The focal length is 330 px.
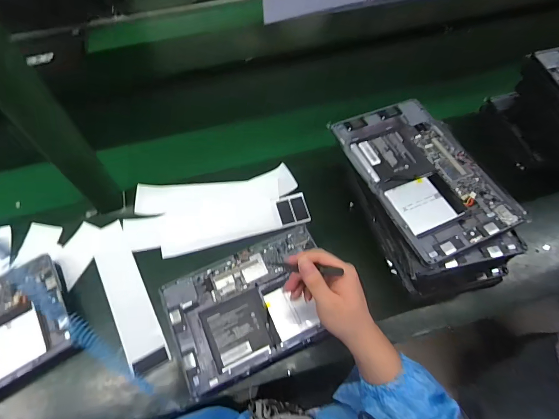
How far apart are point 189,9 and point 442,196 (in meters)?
0.98

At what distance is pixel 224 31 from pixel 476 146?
844 millimetres

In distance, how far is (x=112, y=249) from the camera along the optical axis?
57.0 centimetres

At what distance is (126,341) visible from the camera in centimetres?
49.7

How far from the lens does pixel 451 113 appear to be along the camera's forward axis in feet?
2.88

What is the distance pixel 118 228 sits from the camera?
58.6 centimetres

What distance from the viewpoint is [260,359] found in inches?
18.04

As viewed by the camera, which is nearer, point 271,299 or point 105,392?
point 105,392

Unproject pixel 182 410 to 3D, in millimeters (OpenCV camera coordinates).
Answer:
(-135, 278, 449)

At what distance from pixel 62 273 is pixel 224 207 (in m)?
0.29

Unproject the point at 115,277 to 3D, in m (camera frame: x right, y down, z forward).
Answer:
(-0.275, 0.114, 0.546)

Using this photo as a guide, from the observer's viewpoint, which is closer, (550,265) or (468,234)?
(468,234)

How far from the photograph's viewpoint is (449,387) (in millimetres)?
1006

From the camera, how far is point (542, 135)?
564 millimetres

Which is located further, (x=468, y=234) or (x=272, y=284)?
(x=272, y=284)

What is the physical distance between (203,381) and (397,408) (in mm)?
251

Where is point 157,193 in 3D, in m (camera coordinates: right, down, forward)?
(-0.233, -0.030, 0.619)

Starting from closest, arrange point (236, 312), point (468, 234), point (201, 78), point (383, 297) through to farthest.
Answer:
point (468, 234)
point (236, 312)
point (383, 297)
point (201, 78)

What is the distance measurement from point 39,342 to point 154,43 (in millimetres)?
939

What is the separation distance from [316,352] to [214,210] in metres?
0.31

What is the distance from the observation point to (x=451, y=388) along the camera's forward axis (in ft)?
3.29

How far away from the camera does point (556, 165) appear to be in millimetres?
568

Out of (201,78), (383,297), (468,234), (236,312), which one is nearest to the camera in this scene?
(468,234)
